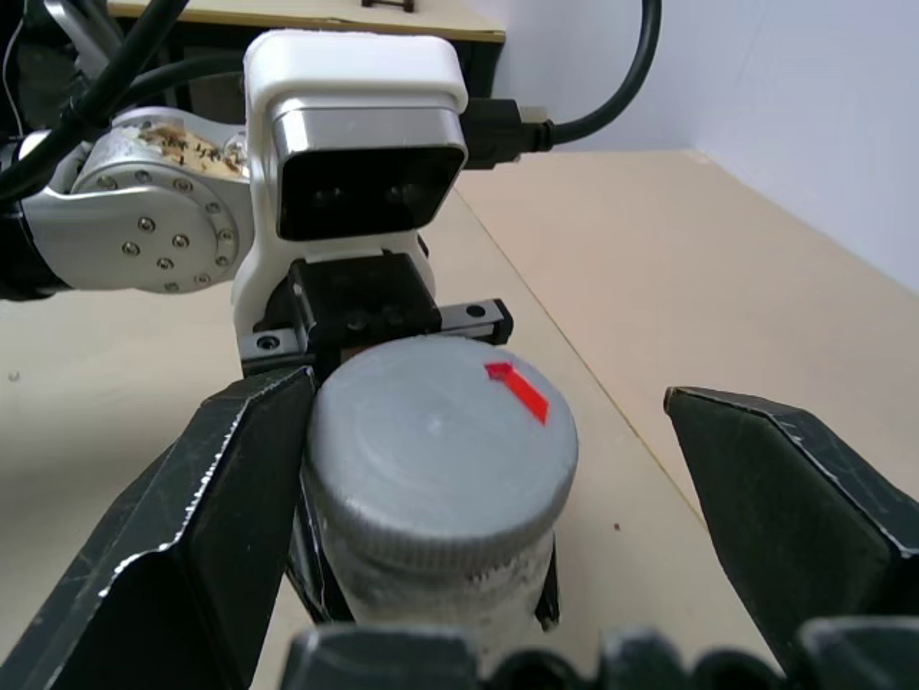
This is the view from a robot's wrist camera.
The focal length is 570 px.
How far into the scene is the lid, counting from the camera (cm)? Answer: approx. 9.6 cm
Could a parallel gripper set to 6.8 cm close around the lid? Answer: yep
